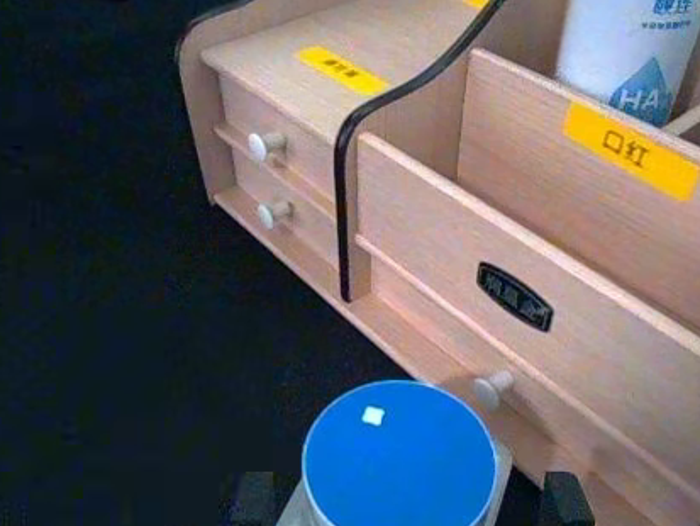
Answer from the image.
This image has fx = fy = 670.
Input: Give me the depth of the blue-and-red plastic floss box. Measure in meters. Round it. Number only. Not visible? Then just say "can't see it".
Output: can't see it
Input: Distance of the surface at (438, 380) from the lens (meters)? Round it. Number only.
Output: 0.26
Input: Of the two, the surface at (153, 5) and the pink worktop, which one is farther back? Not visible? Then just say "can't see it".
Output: can't see it
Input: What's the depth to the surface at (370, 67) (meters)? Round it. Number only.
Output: 0.29
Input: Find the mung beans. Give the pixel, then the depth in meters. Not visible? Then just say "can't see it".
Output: can't see it
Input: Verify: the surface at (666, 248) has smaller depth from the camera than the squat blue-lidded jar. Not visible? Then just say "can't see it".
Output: No
